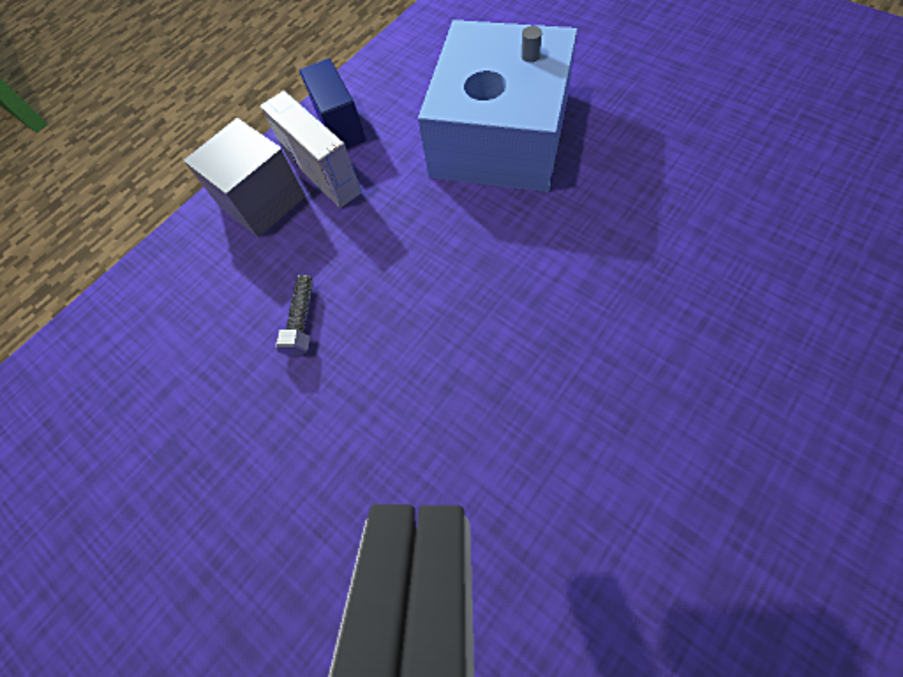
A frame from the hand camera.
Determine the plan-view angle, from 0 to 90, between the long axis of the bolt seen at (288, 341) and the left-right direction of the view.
roughly 87°
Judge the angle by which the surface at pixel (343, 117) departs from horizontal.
roughly 89°
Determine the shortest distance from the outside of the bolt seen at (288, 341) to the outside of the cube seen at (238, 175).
roughly 58 mm
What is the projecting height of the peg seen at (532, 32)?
roughly 17 mm
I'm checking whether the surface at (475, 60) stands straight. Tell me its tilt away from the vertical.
roughly 90°
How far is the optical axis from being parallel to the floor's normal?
roughly 25°
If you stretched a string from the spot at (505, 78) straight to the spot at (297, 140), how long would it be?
roughly 146 mm
